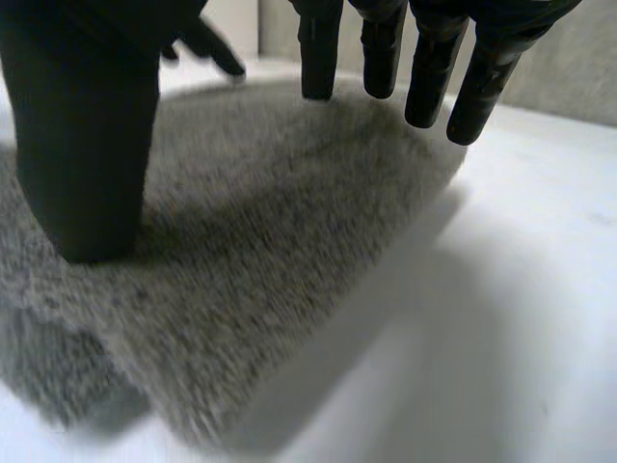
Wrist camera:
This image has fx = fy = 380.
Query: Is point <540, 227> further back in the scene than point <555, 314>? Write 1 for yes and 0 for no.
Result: 1
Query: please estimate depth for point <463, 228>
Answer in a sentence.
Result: Point <463, 228> sits 23.8cm from the camera.
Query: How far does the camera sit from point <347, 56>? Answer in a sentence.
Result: From the viewpoint of this photo, point <347, 56> is 74.1cm away.
